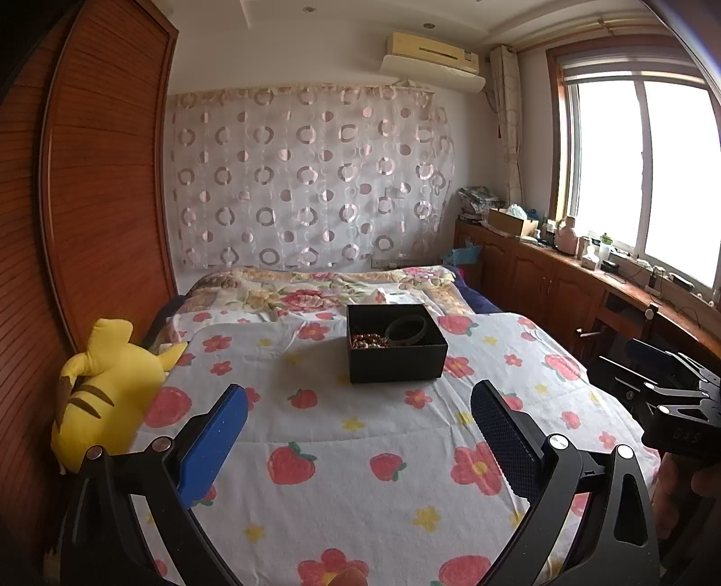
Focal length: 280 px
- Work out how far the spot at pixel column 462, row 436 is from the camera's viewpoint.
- Maybe 276 mm.
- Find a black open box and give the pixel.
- column 397, row 356
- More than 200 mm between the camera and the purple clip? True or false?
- This image doesn't seem to have a purple clip in it.
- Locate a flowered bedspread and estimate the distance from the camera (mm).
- column 361, row 451, 261 mm
